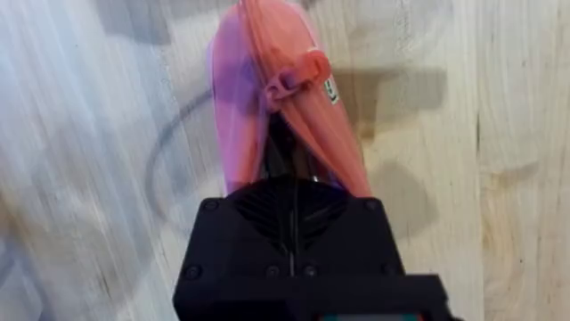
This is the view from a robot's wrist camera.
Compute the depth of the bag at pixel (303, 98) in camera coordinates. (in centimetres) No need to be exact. 18
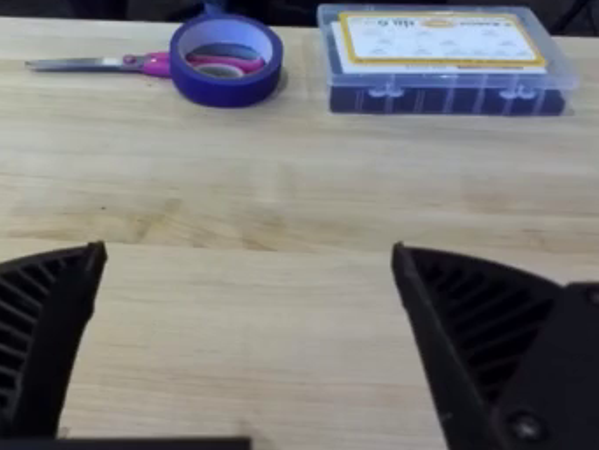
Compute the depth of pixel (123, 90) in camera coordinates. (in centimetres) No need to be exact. 53
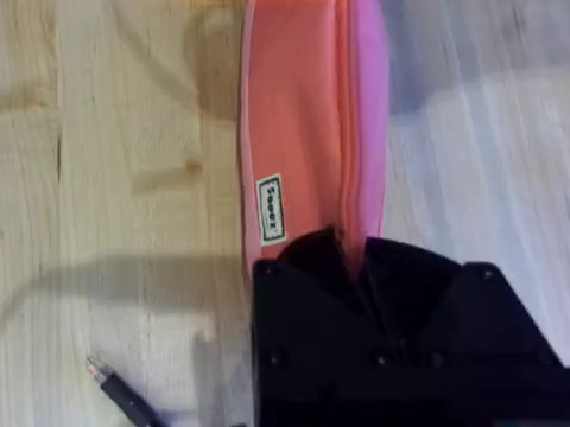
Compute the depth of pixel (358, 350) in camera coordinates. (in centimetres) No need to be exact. 12
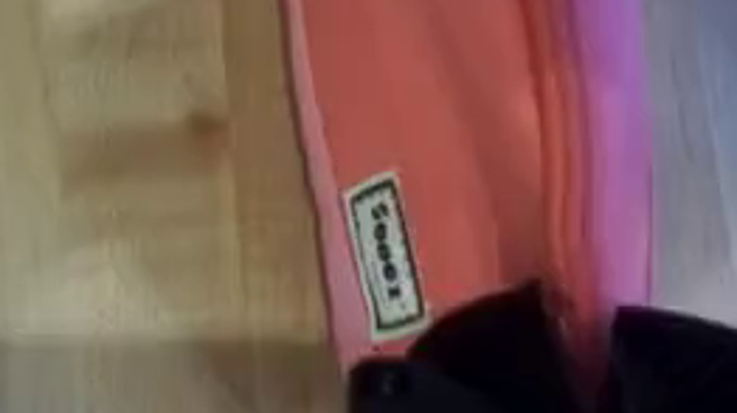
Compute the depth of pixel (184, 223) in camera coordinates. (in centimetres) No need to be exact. 27
